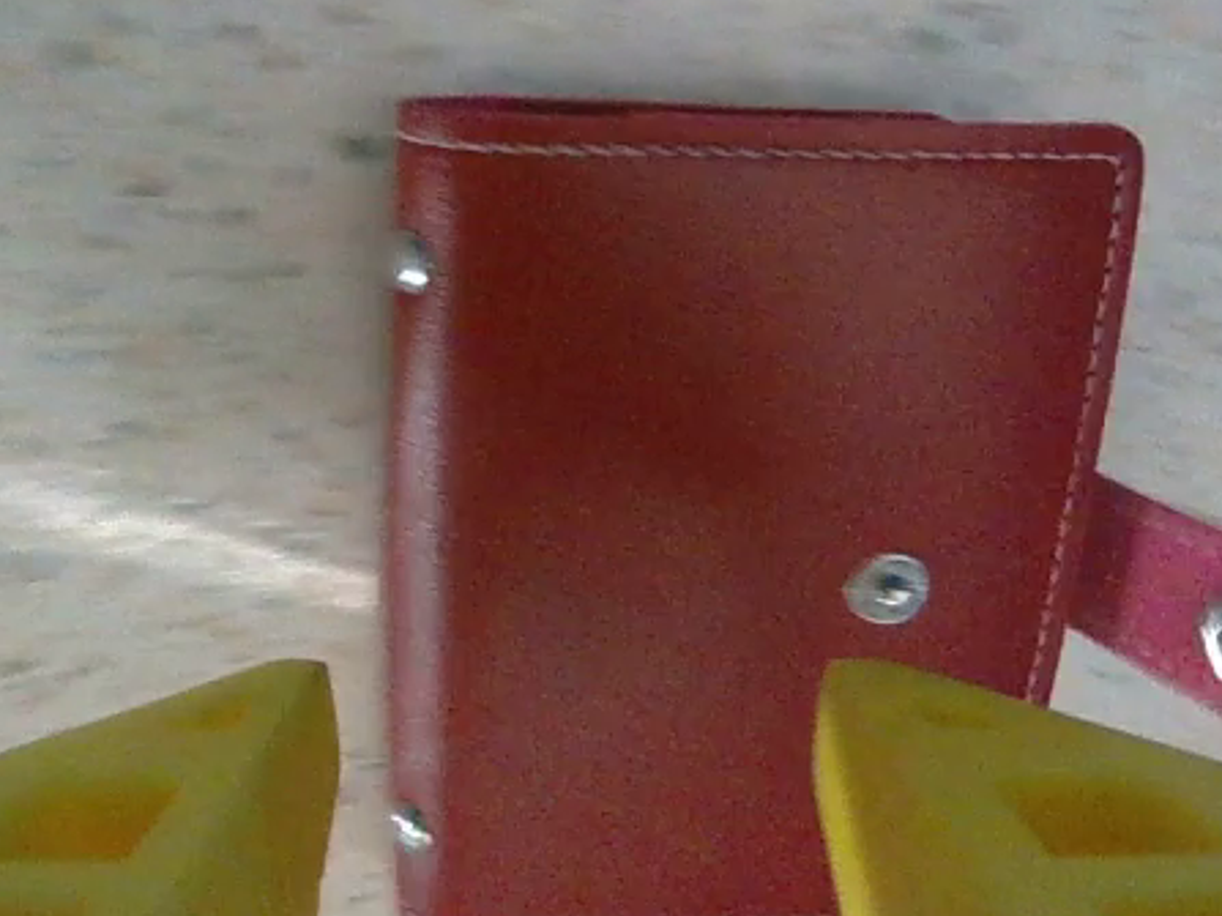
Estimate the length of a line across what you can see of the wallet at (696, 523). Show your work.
True span ≈ 9.4 cm
Opposite edges: (386, 523), (1212, 523)
Apparent span = 1212 − 386 = 826 px
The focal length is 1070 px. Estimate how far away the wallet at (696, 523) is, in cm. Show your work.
Distance = focal length × true span / apparent span = 1070 × 9.4 / 826 = 12.2 cm
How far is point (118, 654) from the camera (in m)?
0.130
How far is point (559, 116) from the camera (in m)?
0.103
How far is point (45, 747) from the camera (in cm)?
7.4
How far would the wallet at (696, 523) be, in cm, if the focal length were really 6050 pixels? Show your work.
Distance = focal length × true span / apparent span = 6050 × 9.4 / 826 = 68.8 cm
